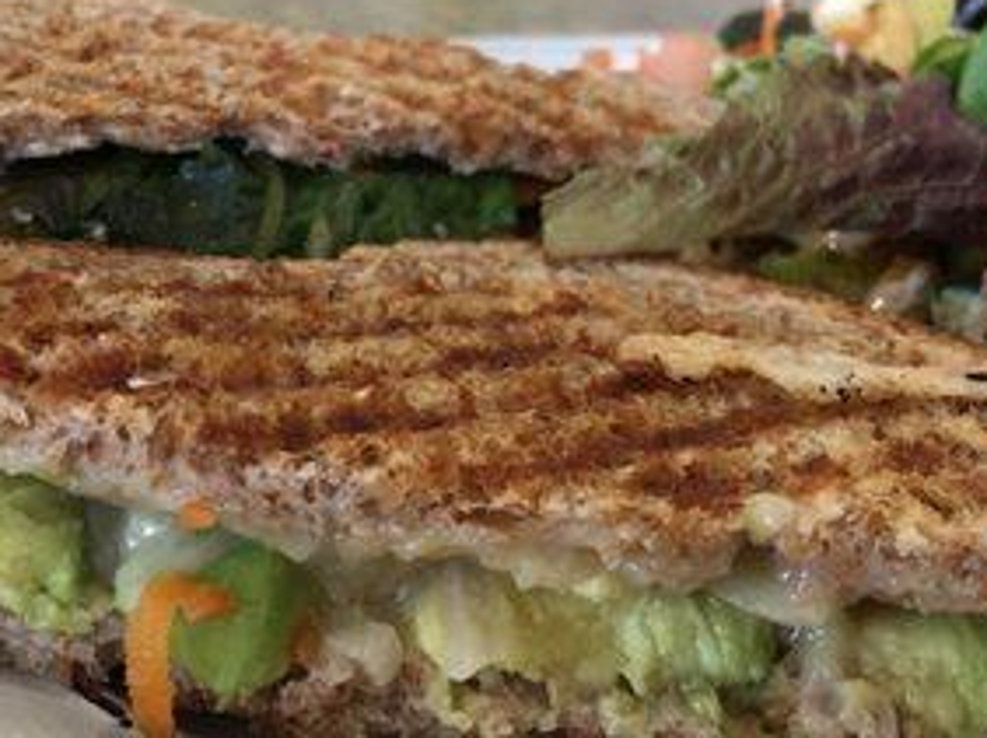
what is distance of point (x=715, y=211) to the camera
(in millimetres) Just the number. 297
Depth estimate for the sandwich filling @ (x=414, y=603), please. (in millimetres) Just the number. 221
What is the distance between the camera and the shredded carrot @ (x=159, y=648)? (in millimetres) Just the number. 213
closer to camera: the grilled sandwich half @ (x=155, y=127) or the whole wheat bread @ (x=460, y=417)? whole wheat bread
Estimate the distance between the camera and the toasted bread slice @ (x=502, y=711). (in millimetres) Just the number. 217
